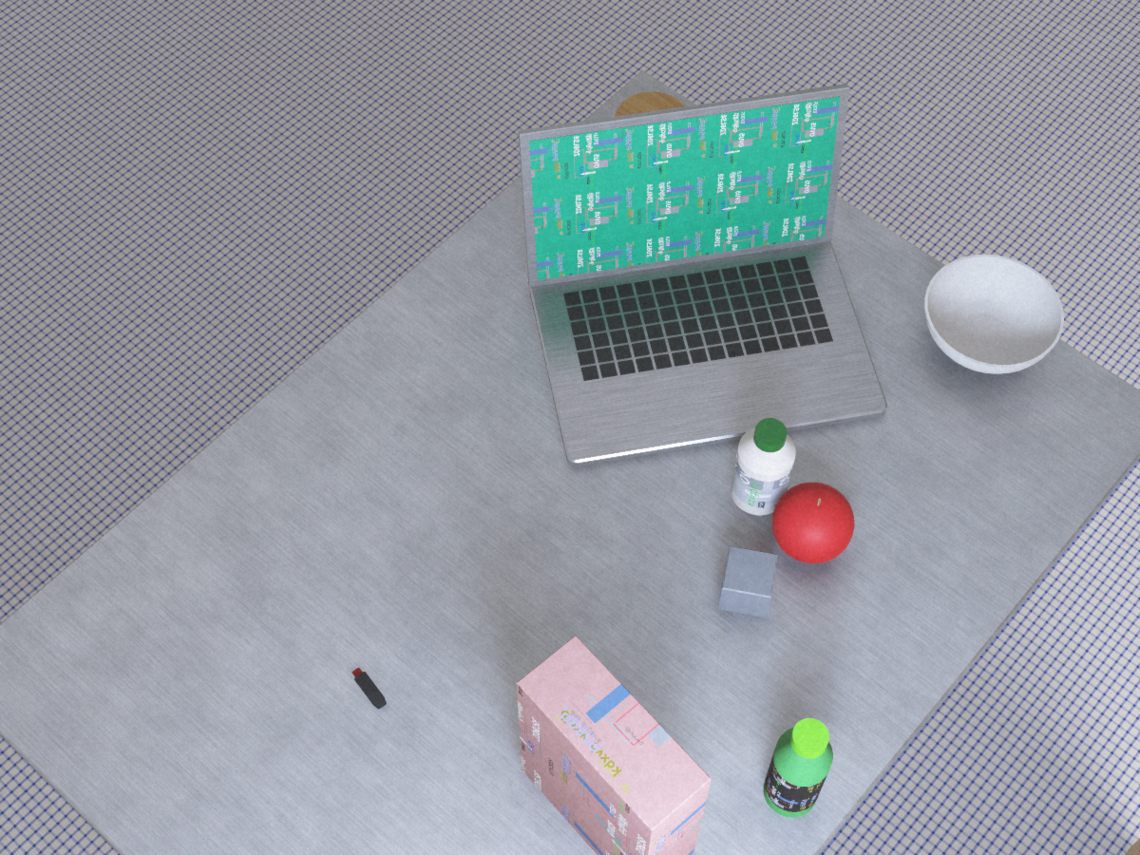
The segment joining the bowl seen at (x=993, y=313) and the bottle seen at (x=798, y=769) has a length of 0.60 m.
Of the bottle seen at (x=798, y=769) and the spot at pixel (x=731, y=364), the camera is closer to the bottle seen at (x=798, y=769).
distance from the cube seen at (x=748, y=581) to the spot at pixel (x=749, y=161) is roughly 0.44 m
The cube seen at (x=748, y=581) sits 1.51 m from the camera.
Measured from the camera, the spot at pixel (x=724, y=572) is 1.54 m away.
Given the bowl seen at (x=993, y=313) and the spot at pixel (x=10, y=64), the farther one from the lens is the spot at pixel (x=10, y=64).
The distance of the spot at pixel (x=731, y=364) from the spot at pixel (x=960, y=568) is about 0.31 m.
